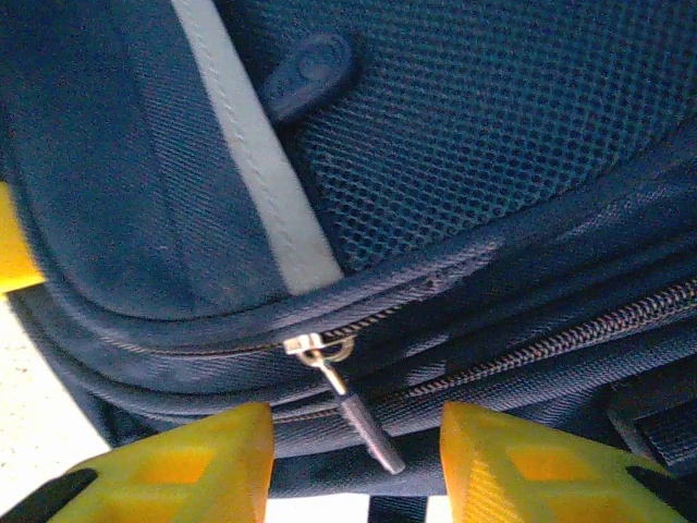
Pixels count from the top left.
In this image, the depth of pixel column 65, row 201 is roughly 10.3 centimetres.
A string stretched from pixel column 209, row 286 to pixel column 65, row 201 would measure 4.8 centimetres.
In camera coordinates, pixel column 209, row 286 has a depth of 8.8 centimetres.
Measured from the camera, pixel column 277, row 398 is 9.9 centimetres away.
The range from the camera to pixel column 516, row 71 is 8.0 centimetres.
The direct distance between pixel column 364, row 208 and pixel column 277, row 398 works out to 4.9 centimetres.
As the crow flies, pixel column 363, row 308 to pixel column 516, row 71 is 5.3 centimetres.
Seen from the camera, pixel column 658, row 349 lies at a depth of 9.2 centimetres.
